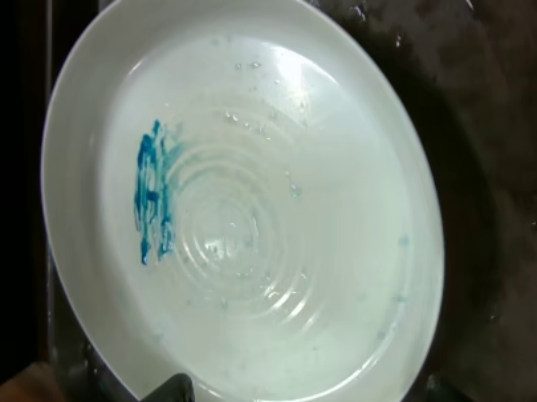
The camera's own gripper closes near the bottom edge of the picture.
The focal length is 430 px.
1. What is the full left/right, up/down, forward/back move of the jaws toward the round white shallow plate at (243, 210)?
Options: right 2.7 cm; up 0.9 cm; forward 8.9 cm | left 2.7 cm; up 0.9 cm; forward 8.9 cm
left 2.7 cm; up 0.9 cm; forward 8.9 cm
